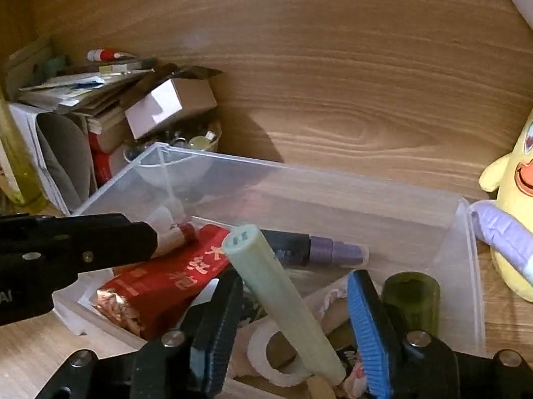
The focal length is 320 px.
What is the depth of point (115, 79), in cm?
25.2
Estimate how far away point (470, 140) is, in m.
0.276
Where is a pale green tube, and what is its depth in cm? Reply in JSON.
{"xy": [245, 246], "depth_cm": 10.7}
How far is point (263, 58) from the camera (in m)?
0.295
